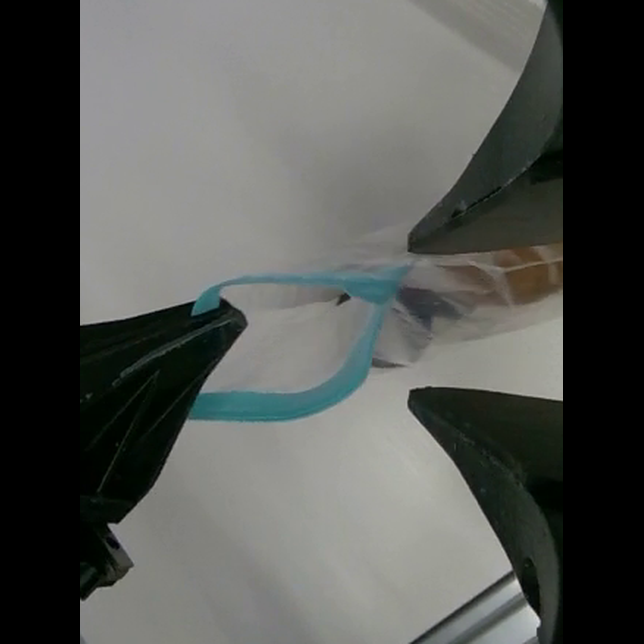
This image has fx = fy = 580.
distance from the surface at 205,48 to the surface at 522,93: 462 millimetres.
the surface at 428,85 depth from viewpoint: 396 millimetres.
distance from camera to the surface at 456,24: 382 millimetres.
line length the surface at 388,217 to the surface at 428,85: 96 millimetres.
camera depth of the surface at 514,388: 398 millimetres.
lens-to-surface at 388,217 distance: 423 millimetres.
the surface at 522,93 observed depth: 78 millimetres.
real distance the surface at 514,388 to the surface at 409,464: 102 millimetres.
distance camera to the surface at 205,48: 476 millimetres.
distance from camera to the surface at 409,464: 442 millimetres.
